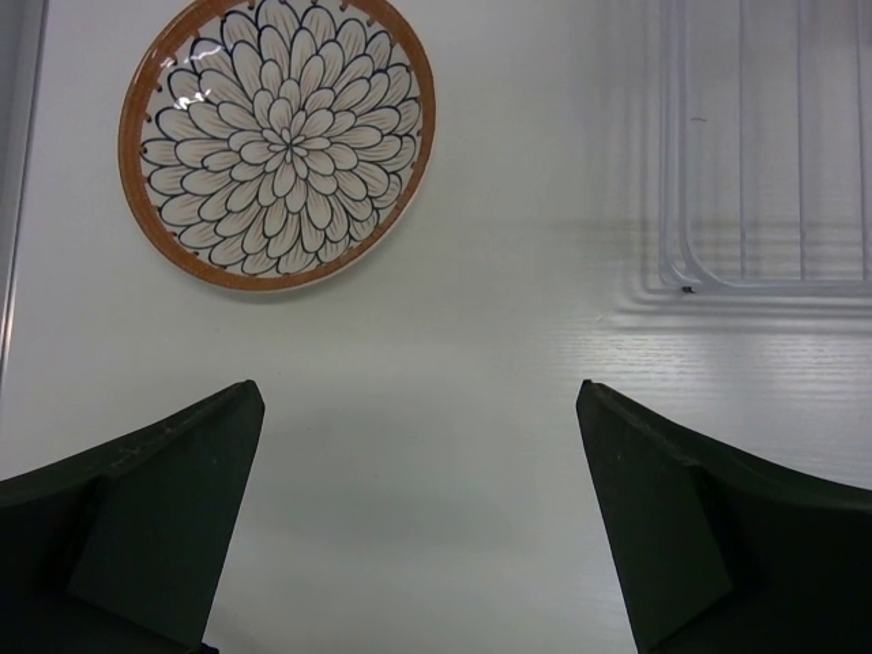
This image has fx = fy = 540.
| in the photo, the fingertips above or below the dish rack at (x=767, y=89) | below |
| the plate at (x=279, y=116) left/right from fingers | left by 9.7 centimetres |
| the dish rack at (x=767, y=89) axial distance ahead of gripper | 23.0 centimetres |
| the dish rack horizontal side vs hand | right |
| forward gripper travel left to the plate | 25.0 centimetres |
